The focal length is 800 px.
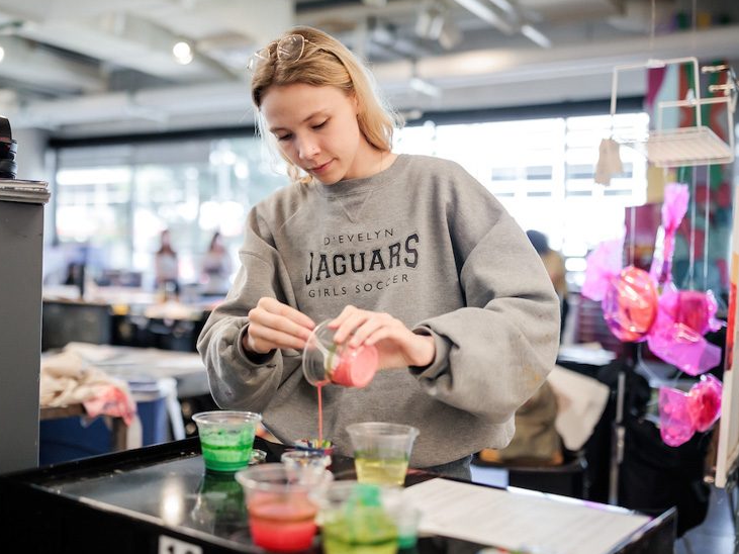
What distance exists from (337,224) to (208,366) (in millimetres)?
341

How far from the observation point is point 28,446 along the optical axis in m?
1.46

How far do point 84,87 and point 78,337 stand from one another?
5022mm

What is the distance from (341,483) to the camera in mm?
898

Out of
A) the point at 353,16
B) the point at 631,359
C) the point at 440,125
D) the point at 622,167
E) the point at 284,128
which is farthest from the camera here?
the point at 440,125

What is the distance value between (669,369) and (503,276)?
6024mm

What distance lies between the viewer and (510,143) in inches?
321

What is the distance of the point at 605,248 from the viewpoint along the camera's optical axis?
10.2 feet

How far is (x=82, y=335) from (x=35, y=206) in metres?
4.90

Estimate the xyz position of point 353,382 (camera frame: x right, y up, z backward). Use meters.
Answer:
(-0.02, -0.14, -1.06)

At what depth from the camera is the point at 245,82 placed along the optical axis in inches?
314

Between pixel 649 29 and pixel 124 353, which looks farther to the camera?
pixel 649 29

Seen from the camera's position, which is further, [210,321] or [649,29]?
[649,29]

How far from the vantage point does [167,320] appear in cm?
605

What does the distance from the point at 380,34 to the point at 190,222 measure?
4.07 meters

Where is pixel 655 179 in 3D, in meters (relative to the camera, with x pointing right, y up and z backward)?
(2.31, 0.79, -6.50)

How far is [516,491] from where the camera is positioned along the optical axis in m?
1.08

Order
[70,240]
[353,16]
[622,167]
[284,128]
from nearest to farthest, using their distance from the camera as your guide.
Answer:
[284,128] < [622,167] < [353,16] < [70,240]

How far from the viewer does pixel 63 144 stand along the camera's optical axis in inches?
460

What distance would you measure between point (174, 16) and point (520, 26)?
9.25ft

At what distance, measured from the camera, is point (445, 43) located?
6.81 metres

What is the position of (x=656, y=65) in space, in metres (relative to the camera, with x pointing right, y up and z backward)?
(0.93, 0.69, -2.60)

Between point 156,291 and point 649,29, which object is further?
point 156,291
